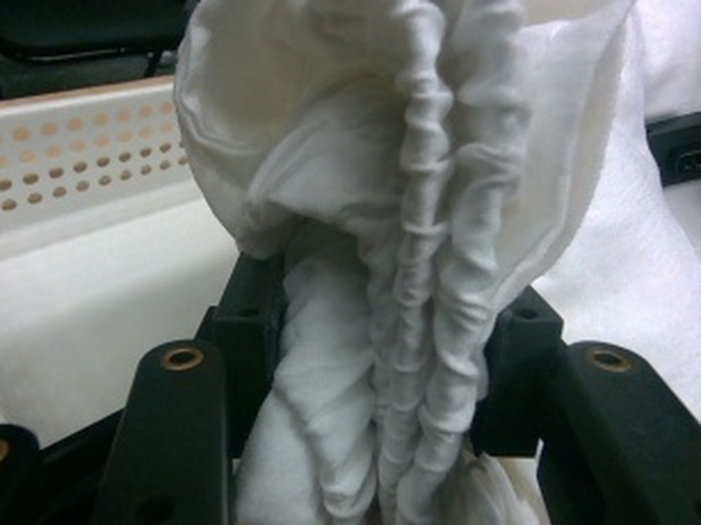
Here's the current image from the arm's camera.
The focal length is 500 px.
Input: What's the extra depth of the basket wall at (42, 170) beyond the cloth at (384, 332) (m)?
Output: 0.211 m.
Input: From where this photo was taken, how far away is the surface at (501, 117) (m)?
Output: 0.063 m.
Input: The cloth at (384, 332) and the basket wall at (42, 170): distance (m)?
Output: 0.295 m.
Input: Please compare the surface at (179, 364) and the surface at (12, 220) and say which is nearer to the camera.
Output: The surface at (179, 364).
